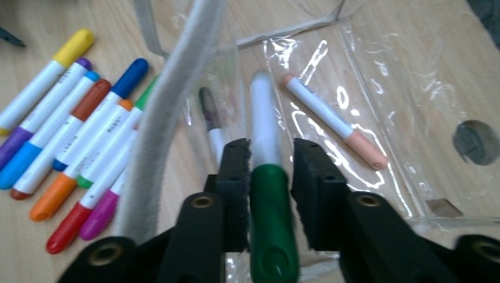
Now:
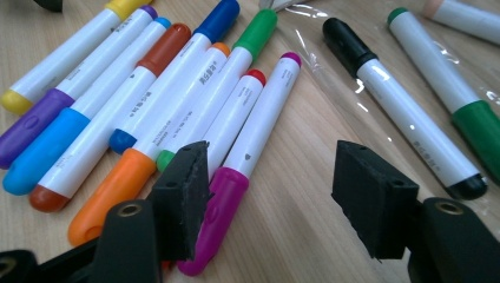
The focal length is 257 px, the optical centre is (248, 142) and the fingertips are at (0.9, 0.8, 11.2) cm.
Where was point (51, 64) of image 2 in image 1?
[17, 105]
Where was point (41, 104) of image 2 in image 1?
[12, 137]
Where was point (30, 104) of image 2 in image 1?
[6, 131]
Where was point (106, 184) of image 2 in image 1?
[48, 192]
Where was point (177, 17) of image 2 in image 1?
[108, 62]
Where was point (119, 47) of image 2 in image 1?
[60, 97]
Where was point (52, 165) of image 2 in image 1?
[20, 177]
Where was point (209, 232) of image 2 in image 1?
[94, 224]
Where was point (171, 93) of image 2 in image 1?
[89, 138]
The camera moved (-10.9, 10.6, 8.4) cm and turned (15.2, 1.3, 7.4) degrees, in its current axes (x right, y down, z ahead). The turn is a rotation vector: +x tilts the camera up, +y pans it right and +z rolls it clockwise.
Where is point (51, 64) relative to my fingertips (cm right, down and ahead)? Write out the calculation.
Match in image 1: (17, 105)
Lens distortion: small
Corrected for the turn = (17, 105) rotated by (-15.2, -1.3, -7.4) degrees = (5, 205)
Parallax in y = 205 - 64 = 141 px
Pixels from centre = 205 - 142 = 63 px
Depth = (focal length * move down - pixels from centre * move ahead) / parallax = (257 * 10.6 - 63 * 8.4) / 141 = (2724.2 - 529.2) / 141 = 2195 / 141 = 15.6 cm
Right of the camera ~ -12.2 cm
Down from the camera ~ -4.8 cm
From the fingertips = (right, down, depth) - fingertips = (-12.2, -4.8, 15.6) - (0.9, 0.8, 11.2) = (-13.1, -5.6, 4.4) cm
Between the fingers? no
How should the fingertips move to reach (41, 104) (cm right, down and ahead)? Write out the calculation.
Match in image 1: (12, 137)
Lens distortion: small
Corrected for the turn = (12, 137) rotated by (-15.2, -1.3, -7.4) degrees = (-5, 241)
Parallax in y = 241 - 104 = 137 px
Pixels from centre = 241 - 142 = 99 px
Depth = (focal length * move down - pixels from centre * move ahead) / parallax = (257 * 10.6 - 99 * 8.4) / 137 = (2724.2 - 831.6) / 137 = 1892.6 / 137 = 13.8 cm
Right of the camera ~ -11.3 cm
Down from the camera ~ -2.1 cm
From the fingertips = (right, down, depth) - fingertips = (-11.3, -2.1, 13.8) - (0.9, 0.8, 11.2) = (-12.2, -2.9, 2.6) cm
Between the fingers? no
